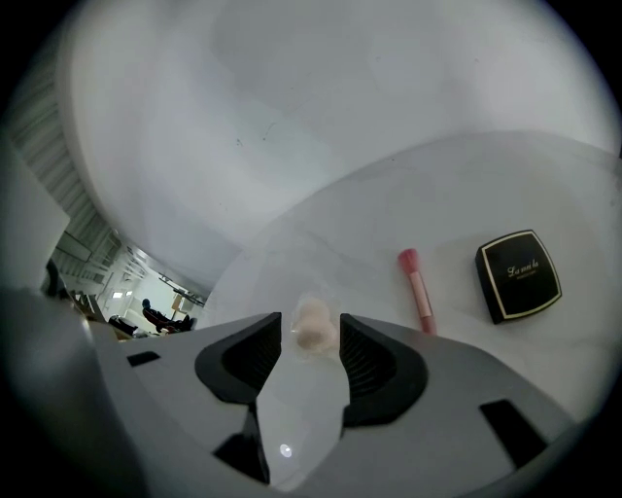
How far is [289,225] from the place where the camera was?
0.374 metres

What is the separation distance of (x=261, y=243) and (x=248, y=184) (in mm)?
176

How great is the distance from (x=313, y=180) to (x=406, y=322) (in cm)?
33.7

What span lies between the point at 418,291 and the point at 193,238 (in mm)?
1022

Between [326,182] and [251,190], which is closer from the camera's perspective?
[326,182]

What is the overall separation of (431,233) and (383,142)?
212 millimetres

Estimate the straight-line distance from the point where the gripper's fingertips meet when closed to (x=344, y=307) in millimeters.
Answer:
77

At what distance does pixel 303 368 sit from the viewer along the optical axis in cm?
14.5

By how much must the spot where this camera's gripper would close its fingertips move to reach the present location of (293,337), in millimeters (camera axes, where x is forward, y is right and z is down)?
(72, -18, 71)

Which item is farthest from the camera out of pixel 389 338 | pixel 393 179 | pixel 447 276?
pixel 393 179

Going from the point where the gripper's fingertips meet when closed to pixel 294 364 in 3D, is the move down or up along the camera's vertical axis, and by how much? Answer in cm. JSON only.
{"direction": "down", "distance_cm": 9.6}

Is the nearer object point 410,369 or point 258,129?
point 410,369

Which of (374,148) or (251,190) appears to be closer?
(374,148)

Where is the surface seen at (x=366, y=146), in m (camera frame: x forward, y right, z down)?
(0.254, 0.112, -0.199)

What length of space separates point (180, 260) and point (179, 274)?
41.73 inches

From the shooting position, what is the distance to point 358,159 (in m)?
0.281

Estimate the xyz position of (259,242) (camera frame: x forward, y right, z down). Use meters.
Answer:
(0.434, -0.157, -0.008)

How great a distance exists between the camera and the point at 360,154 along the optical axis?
27.2 centimetres

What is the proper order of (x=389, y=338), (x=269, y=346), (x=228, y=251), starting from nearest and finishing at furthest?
(x=389, y=338), (x=269, y=346), (x=228, y=251)

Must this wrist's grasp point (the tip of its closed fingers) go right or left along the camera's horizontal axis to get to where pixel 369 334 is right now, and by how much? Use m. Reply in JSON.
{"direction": "right", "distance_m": 0.036}

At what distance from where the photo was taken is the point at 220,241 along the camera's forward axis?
69.7 centimetres

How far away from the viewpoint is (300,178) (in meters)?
0.346

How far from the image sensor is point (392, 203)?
206mm

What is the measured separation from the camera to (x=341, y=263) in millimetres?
205

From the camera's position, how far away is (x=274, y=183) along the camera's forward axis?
37.1 centimetres

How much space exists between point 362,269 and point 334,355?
10.5cm

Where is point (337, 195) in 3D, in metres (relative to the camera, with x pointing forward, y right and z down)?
(0.309, 0.057, -0.109)
